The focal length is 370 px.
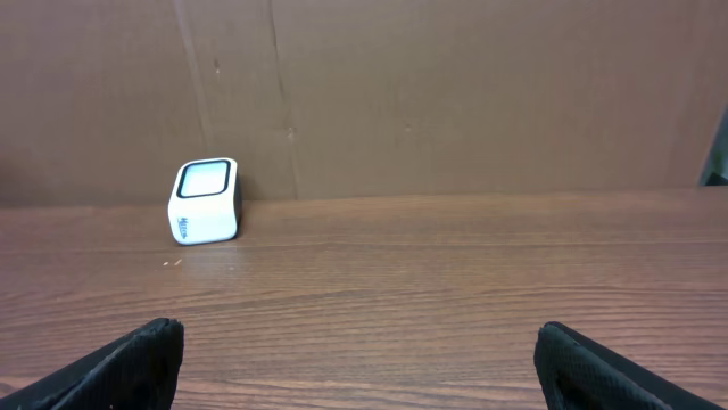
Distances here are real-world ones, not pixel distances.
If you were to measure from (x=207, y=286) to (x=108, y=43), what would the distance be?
1.406 feet

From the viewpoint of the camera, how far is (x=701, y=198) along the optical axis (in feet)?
1.80

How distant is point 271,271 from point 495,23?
17.77 inches

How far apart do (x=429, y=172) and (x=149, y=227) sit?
1.515ft

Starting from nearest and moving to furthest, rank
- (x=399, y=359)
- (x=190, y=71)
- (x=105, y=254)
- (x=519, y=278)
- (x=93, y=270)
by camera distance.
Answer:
(x=399, y=359)
(x=519, y=278)
(x=93, y=270)
(x=105, y=254)
(x=190, y=71)

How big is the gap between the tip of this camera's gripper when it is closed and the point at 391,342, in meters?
0.26

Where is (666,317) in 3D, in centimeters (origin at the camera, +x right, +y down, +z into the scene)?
(28.4, 10.6, 34.0)

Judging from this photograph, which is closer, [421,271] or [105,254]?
[421,271]

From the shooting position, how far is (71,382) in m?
0.06

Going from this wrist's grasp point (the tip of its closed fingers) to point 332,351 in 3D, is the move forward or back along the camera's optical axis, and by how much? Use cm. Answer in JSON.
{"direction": "forward", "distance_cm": 23.7}

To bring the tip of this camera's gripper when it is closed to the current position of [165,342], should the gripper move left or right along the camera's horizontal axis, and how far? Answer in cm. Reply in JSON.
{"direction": "left", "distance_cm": 4.7}

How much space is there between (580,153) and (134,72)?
0.72 meters

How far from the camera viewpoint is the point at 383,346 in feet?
1.09

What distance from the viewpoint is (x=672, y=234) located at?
466 millimetres

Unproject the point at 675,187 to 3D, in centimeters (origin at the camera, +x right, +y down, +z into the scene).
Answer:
(50.8, -2.6, 59.0)

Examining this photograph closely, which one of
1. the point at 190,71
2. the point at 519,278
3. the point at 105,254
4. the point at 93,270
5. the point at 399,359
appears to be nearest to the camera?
the point at 399,359

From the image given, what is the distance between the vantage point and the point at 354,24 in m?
0.53

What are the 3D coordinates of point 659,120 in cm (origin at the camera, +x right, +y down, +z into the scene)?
(44.8, -12.5, 54.8)

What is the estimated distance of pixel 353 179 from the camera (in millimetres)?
630

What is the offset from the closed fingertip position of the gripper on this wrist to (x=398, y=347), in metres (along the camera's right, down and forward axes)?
(0.034, 0.094, 0.234)

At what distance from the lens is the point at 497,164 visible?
0.60 metres

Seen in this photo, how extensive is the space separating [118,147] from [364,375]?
1.966 feet

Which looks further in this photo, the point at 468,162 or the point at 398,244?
the point at 468,162

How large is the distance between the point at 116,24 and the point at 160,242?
1.108ft

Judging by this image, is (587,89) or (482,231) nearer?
(482,231)

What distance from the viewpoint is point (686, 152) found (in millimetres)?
564

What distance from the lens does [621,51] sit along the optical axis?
20.19 inches
